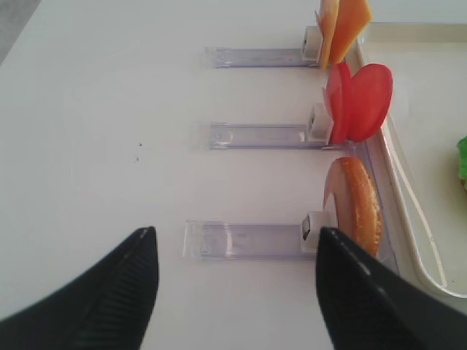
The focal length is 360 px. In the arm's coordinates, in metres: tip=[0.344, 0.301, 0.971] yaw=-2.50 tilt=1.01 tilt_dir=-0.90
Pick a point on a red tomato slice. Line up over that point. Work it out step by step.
Red tomato slice: pixel (372, 83)
Spot straight below the gripper: (248, 346)
Offset right in the image ~ 0.128 m
Offset up in the image ~ 0.214 m
Image right, in the arm's axes = (cos(yaw), sin(yaw)) = (cos(-2.50), sin(-2.50)) = (-0.801, -0.598)
Image up, in the arm's axes = (-sin(yaw), cos(yaw)) = (0.598, -0.801)
Move = offset right * image right + offset up * image up = 0.128 * (-0.801, -0.598) + 0.214 * (0.598, -0.801) = (0.025, -0.248) m
Target = tip + move = (0.344, 0.301) + (0.025, -0.248) = (0.369, 0.053) m
Distance to move = sqrt(0.025**2 + (-0.248)**2) = 0.249 m
Lined up before moving (within 0.02 m)? 0.249 >= 0.02, so no
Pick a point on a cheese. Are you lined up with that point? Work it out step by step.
Cheese: pixel (354, 16)
Spot straight below the gripper: (248, 346)
Offset right in the image ~ 0.132 m
Offset up in the image ~ 0.320 m
Image right, in the arm's axes = (cos(yaw), sin(yaw)) = (cos(-2.50), sin(-2.50)) = (-0.801, -0.598)
Image up, in the arm's axes = (-sin(yaw), cos(yaw)) = (0.598, -0.801)
Move = offset right * image right + offset up * image up = 0.132 * (-0.801, -0.598) + 0.320 * (0.598, -0.801) = (0.086, -0.335) m
Target = tip + move = (0.344, 0.301) + (0.086, -0.335) = (0.430, -0.034) m
Distance to move = sqrt(0.086**2 + (-0.335)**2) = 0.346 m
Lined up (within 0.02 m)? 0.346 >= 0.02, so no
